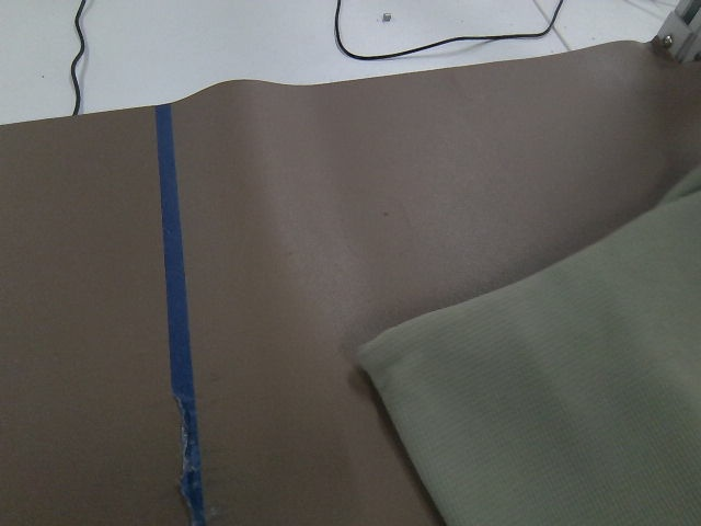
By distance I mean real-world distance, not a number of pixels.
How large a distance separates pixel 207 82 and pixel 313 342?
1.160 ft

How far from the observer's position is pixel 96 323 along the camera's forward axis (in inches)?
10.02

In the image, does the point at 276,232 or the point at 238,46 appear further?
the point at 238,46

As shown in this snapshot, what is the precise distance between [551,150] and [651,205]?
0.07 m

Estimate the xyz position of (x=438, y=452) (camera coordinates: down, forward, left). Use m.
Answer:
(0.084, 0.229, -0.039)

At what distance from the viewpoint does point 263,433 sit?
23.1 centimetres

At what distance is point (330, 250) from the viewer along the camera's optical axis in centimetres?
28.3

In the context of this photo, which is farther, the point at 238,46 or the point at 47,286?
the point at 238,46

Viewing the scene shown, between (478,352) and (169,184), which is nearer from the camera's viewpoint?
(478,352)

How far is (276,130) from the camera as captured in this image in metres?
0.33

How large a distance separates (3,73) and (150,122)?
285 millimetres

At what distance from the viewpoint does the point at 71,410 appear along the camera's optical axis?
0.23 meters

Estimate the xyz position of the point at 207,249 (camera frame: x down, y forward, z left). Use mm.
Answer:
(-9, 279, 79)

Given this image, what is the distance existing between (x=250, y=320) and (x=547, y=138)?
0.23 metres

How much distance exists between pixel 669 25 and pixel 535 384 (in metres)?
0.30

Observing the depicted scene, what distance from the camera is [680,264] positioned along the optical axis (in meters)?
0.29

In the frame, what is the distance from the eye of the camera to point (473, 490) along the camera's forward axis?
8.72 inches

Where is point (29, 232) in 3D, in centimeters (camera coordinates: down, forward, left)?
(-1.8, 28.0, 17.8)

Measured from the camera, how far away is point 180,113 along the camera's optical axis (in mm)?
331

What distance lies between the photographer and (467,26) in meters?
0.57

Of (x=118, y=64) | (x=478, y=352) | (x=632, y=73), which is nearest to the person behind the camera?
(x=478, y=352)

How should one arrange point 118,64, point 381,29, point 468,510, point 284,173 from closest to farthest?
point 468,510
point 284,173
point 118,64
point 381,29

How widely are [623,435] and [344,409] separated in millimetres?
130
